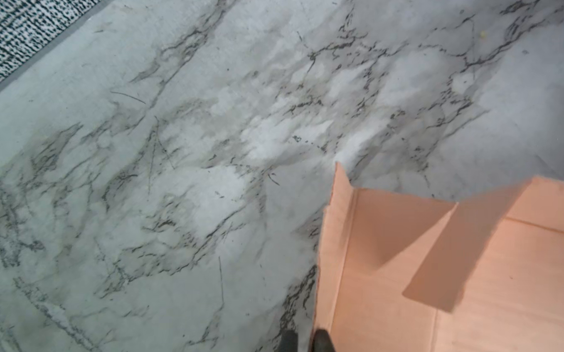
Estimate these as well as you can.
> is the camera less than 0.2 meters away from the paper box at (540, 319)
Yes
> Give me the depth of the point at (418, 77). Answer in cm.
About 15.2 centimeters
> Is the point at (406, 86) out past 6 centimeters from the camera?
Yes
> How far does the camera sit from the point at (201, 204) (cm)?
About 16.1 centimeters
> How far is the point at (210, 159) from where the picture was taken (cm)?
About 16.7 centimeters
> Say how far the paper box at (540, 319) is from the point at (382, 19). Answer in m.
About 0.164 meters
